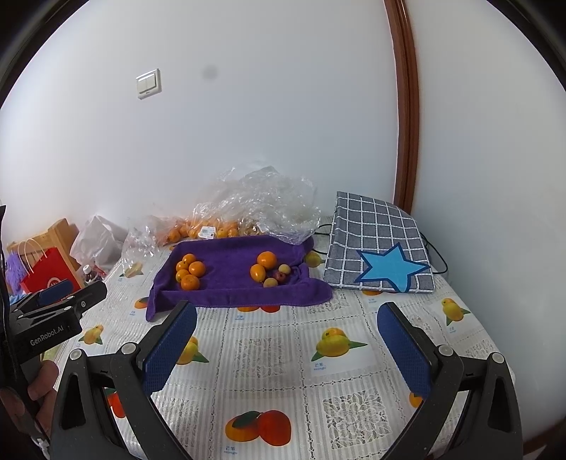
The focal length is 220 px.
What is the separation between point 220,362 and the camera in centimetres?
28.5

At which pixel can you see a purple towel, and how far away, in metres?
(230, 279), 0.458 metres

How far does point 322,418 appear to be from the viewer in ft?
0.67

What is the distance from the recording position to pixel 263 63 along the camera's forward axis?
1.554 feet

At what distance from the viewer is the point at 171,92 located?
0.49 meters

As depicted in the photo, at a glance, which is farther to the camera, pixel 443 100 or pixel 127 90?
pixel 127 90

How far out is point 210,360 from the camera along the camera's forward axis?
11.37 inches

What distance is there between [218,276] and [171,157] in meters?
0.43

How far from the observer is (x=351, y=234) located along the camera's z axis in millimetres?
523

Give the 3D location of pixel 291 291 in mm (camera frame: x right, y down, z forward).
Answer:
(8, 91, 382)

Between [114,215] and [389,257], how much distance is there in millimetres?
973

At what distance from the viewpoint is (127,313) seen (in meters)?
0.36

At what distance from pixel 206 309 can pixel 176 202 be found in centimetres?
45.8

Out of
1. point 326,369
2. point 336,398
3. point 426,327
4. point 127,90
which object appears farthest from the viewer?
point 127,90

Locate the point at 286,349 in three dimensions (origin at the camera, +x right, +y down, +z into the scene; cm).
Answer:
(-0.1, 16.8, 30.7)

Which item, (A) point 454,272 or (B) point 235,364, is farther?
(A) point 454,272

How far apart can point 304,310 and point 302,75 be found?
615mm

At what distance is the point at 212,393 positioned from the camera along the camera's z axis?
0.24 metres

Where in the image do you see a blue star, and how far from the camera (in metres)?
(393, 269), 0.416 metres
